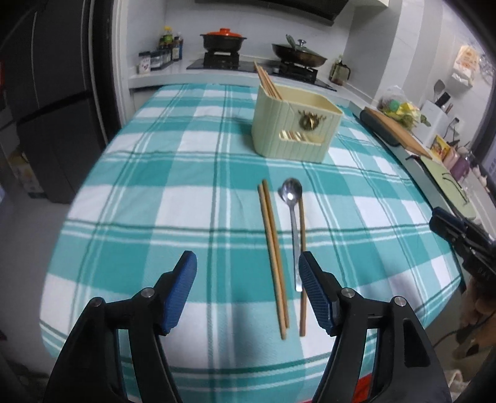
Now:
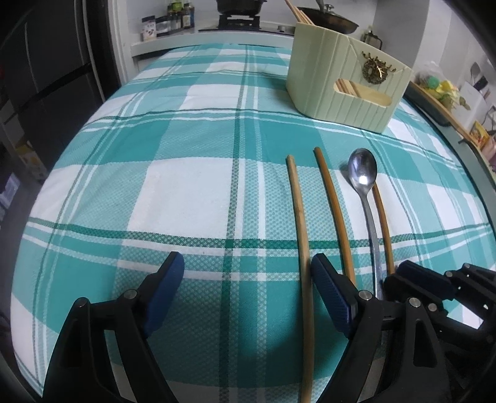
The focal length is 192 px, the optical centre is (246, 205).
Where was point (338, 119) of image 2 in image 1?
[284, 156]
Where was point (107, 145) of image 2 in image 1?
[130, 174]
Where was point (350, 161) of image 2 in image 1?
[282, 187]
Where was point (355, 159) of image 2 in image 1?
[285, 185]
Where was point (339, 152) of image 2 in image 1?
[280, 180]
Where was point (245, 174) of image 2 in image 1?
[219, 196]
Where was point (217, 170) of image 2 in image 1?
[204, 194]
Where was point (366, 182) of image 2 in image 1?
[292, 198]
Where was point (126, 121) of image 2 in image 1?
[140, 157]
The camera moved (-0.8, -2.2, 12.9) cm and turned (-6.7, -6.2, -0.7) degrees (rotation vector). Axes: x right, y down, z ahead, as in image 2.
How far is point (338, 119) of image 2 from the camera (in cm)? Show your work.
Same point in image 1: (284, 156)
Lens distortion: too large to triangulate
Depth ≈ 21.8 cm
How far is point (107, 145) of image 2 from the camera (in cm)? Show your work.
Same point in image 1: (130, 174)
Lens distortion: too large to triangulate
Depth ≈ 17.5 cm
